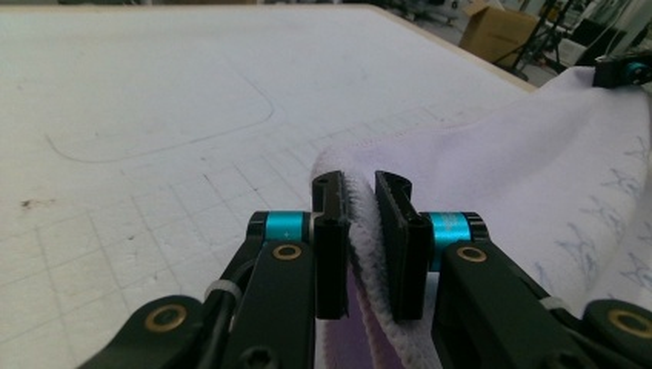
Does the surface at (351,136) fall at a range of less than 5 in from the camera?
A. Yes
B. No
B
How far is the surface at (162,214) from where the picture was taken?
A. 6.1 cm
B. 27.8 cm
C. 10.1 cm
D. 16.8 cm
D
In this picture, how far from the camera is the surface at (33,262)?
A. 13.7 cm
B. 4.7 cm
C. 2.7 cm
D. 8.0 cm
A
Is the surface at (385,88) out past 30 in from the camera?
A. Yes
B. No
B
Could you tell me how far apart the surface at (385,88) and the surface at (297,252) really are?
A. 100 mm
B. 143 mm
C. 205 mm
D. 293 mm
D
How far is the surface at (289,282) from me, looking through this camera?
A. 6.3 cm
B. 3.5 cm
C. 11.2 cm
A
